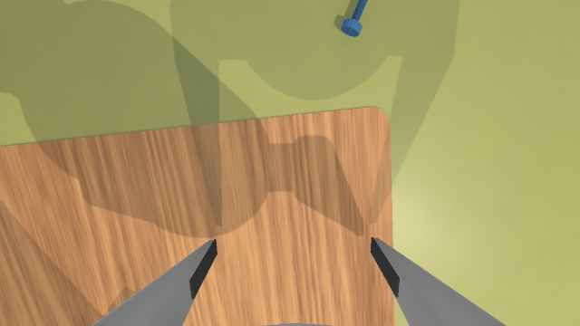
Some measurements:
The approach depth from the fingertips to the surface at (x=577, y=207) is about 11 mm.
The approach depth from the fingertips to the surface at (x=115, y=139) is about 11 mm.
The approach depth from the fingertips to the surface at (x=49, y=152) is about 11 mm.
The lateral shift required before the jaws line up with the bolt is 28 mm to the right.
